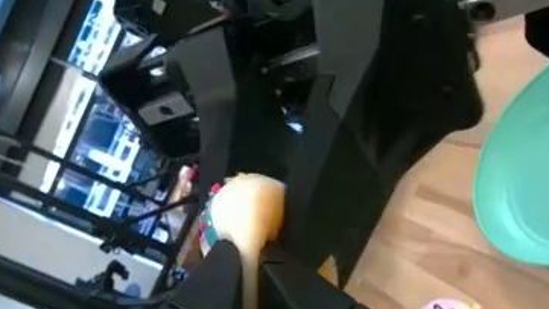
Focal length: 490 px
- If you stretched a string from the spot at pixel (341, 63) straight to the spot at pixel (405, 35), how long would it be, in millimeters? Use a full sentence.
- The distance of the spot at pixel (341, 63) from the spot at pixel (405, 35) is about 19 mm.
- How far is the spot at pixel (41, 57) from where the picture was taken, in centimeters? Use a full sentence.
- The spot at pixel (41, 57) is at a depth of 355.8 cm.
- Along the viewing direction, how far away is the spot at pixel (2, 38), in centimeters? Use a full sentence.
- The spot at pixel (2, 38) appears at a camera distance of 349.6 cm.
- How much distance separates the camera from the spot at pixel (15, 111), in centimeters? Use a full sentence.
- Seen from the camera, the spot at pixel (15, 111) lies at a depth of 350.9 cm.
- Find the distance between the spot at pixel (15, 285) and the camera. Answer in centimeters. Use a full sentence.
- Seen from the camera, the spot at pixel (15, 285) lies at a depth of 55.2 cm.
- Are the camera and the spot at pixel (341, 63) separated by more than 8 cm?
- yes
